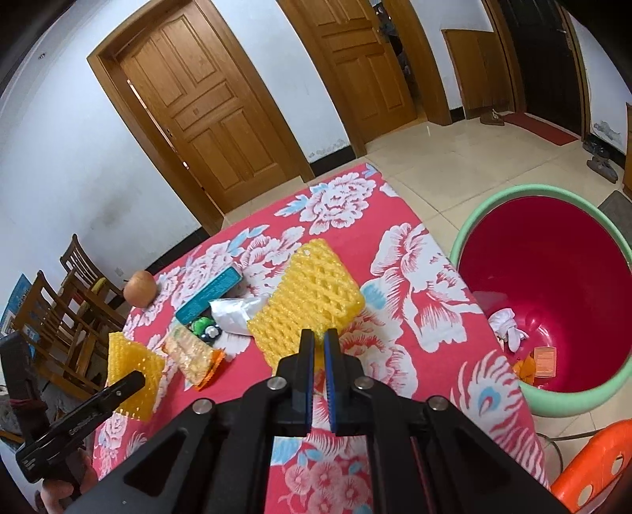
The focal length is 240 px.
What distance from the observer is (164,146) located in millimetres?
1420

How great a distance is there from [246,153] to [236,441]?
6.672ft

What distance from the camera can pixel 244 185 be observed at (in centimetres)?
190.9

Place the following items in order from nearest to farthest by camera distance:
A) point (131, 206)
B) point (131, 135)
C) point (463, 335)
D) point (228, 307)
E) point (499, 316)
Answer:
point (463, 335) → point (228, 307) → point (499, 316) → point (131, 135) → point (131, 206)

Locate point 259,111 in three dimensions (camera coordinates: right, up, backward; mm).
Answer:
(-425, 1221, -1477)

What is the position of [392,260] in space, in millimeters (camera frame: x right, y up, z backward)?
(68, 13, -209)

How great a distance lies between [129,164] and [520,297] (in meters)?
2.21

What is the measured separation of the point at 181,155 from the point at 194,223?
60.8cm

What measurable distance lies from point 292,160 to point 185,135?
0.93 metres

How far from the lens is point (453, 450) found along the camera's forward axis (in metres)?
0.04

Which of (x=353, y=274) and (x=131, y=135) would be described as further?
(x=131, y=135)

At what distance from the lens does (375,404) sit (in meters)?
0.07

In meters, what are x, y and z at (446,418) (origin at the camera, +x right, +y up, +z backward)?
(0.039, -0.043, -0.056)

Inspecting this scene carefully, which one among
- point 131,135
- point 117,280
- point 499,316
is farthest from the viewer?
point 117,280

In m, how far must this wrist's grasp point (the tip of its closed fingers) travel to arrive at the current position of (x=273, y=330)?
0.03

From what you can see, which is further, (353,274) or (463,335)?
(353,274)

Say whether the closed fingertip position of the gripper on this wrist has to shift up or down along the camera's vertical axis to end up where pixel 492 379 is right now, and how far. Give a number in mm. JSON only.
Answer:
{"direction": "down", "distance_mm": 28}

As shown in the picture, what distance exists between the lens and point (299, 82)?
4.102ft

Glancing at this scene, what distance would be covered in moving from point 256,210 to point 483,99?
7.687 ft

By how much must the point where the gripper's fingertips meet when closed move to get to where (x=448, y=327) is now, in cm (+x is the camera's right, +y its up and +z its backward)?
(9.0, 0.1, -1.8)

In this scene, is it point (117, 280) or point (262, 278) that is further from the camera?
point (117, 280)

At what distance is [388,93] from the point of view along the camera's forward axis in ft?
5.41

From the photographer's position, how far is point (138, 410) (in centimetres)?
16.7

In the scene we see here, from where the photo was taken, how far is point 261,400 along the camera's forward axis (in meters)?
0.07

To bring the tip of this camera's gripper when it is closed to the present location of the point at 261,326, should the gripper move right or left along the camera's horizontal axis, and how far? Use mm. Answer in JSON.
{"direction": "left", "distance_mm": 36}

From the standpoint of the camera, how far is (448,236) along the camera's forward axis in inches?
35.05

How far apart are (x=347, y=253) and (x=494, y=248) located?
0.19 metres
